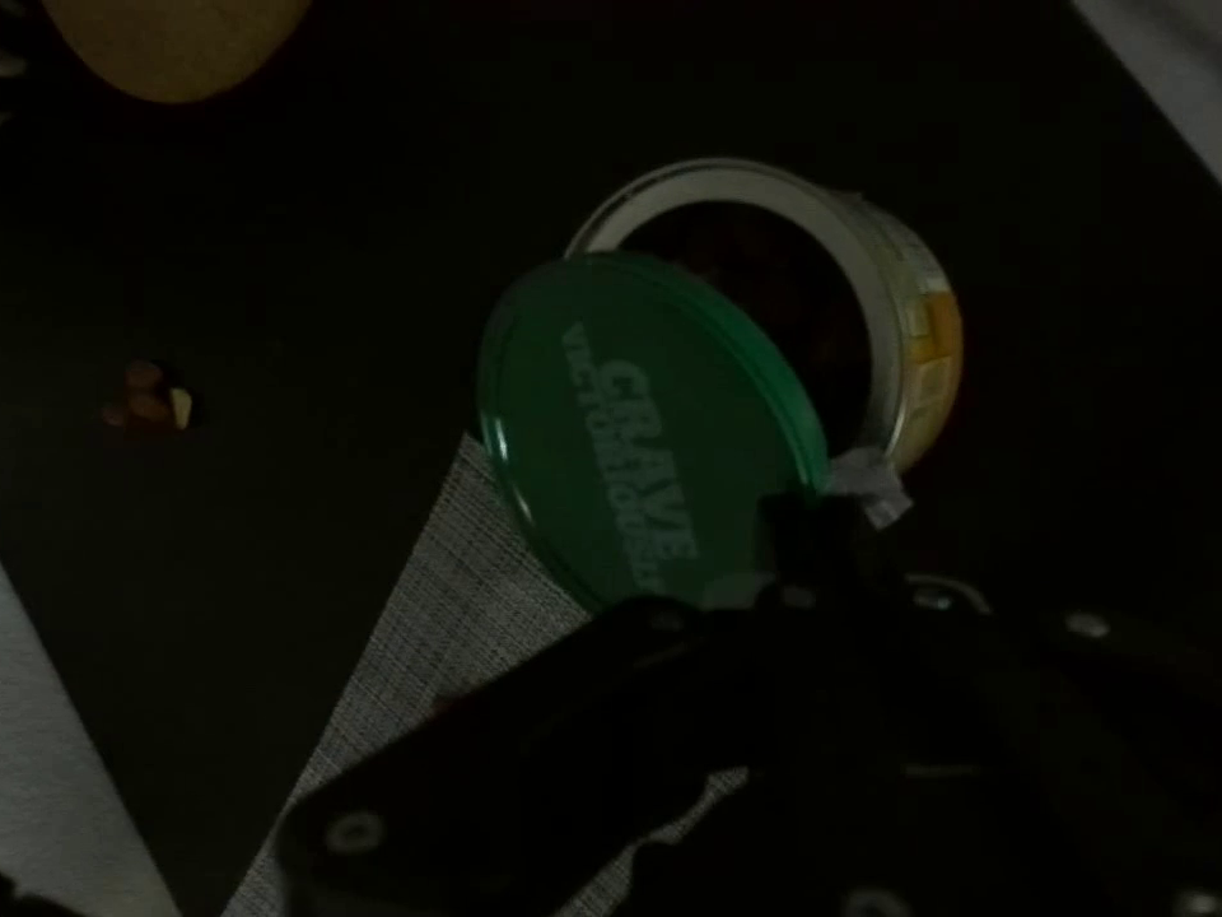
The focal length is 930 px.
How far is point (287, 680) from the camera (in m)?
0.382
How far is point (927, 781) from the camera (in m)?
0.092
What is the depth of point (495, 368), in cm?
19.5
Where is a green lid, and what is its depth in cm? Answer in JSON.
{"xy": [647, 409], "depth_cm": 17.7}
